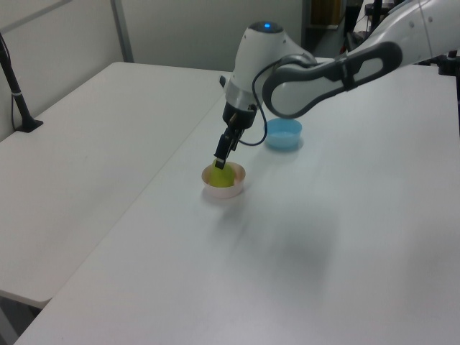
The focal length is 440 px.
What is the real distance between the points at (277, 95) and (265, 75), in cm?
10.4
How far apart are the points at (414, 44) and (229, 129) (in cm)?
41.8
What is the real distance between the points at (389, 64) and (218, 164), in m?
0.45
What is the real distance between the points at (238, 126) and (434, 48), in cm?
42.3
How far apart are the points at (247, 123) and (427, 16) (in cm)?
41.4
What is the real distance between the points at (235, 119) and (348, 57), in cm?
29.4
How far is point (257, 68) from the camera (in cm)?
89.8
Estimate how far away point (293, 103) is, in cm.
82.9
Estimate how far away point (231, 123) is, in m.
1.00
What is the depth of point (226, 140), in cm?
98.9
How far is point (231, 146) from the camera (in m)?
1.03
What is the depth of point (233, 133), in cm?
100.8
